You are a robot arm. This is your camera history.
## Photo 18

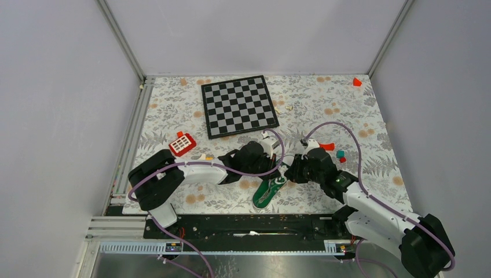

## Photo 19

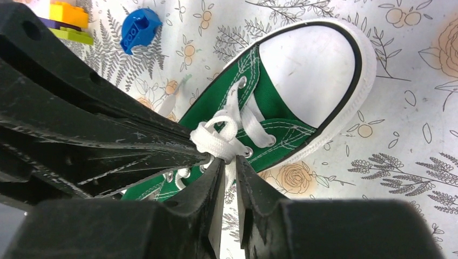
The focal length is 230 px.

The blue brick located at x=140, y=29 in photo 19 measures 48 mm across.
